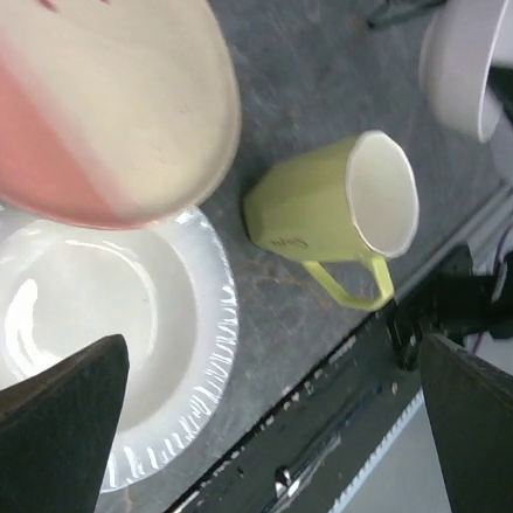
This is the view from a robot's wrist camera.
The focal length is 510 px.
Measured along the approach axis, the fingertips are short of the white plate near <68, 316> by 8.7 centimetres.
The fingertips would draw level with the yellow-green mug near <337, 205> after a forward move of 15.3 centimetres.
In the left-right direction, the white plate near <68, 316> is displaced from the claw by 11.7 centimetres left.
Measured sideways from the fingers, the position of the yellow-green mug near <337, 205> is 3.9 centimetres right.
